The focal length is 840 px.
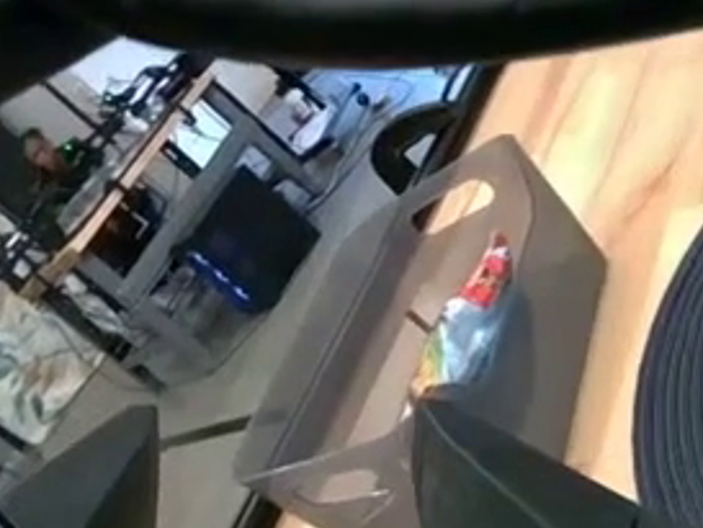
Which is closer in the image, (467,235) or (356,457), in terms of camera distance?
(356,457)

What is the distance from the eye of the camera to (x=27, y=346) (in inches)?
143.08

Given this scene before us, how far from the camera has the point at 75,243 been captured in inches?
130.67

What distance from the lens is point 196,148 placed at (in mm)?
3606

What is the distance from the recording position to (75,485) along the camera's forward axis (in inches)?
2.96

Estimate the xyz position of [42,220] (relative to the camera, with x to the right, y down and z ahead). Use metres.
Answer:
(-1.323, -0.190, 3.425)

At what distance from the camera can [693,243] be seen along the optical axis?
41.0 centimetres

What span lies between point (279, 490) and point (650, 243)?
221 millimetres

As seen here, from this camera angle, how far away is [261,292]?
350.4 cm

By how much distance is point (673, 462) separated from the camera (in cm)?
32.8

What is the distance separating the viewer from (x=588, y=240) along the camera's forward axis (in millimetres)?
451

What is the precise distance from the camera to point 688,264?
403 millimetres

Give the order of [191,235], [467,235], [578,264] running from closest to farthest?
[578,264]
[467,235]
[191,235]

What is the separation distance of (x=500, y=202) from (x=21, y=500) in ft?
1.35

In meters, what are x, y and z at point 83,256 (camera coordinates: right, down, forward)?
(-1.124, -0.033, 3.377)

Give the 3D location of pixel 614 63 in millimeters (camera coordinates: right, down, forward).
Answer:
(178, -138, 621)

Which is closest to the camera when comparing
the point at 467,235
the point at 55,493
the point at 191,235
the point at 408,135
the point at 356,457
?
the point at 55,493

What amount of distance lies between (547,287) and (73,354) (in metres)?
3.57

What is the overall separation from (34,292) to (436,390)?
336.4 centimetres

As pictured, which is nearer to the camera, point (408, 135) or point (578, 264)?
point (578, 264)

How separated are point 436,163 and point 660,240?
0.29 m

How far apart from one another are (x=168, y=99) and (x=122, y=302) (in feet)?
3.01

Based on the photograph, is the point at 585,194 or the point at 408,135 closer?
the point at 585,194
